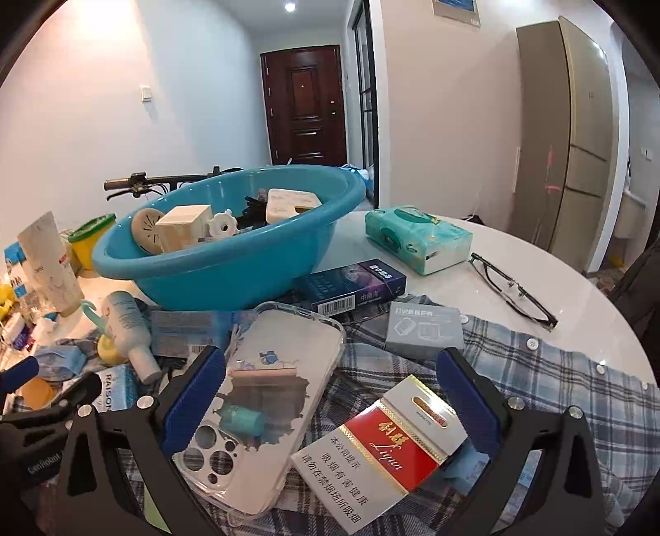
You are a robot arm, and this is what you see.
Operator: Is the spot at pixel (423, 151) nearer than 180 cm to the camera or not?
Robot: Yes.
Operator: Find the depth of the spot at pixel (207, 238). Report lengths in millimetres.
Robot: That's 275 mm.
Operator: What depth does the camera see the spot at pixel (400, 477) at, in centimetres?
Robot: It's roughly 8.9 cm from the lens.
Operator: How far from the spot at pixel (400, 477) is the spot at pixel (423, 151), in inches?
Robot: roughly 59.0 in
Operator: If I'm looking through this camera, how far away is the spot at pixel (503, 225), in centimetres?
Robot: Maybe 150.3 cm.
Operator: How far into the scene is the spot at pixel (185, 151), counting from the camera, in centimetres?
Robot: The depth is 127.9 cm.
